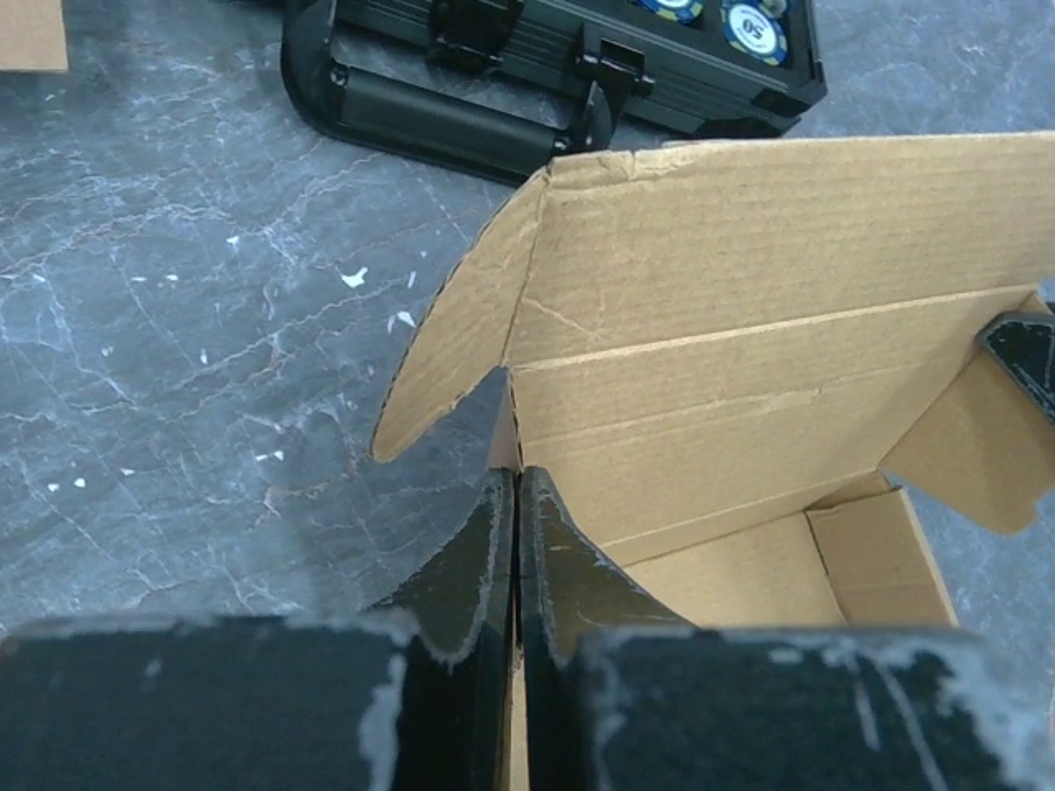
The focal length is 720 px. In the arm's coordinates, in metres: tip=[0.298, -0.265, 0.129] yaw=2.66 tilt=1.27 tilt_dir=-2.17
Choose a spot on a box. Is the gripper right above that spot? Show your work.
Box: pixel (729, 297)
Spot straight below the gripper: (404, 561)
Offset right in the image ≈ 0.039 m
Offset up in the image ≈ 0.038 m
Image right, in the arm's axes = (cos(yaw), sin(yaw)) = (cos(2.66), sin(2.66)) = (-0.886, 0.463)
Image up, in the arm's axes = (-sin(yaw), cos(yaw)) = (-0.463, -0.886)
Move = offset right · image right + offset up · image up = 0.039 · (-0.886, 0.463) + 0.038 · (-0.463, -0.886) = (-0.052, -0.016) m
Goal = tip + move = (0.298, -0.265) + (-0.052, -0.016) = (0.246, -0.281) m
Length of the move = √((-0.052)² + (-0.016)²) = 0.054 m
Lined up (within 0.02 m)? 0.054 ≥ 0.02, so no
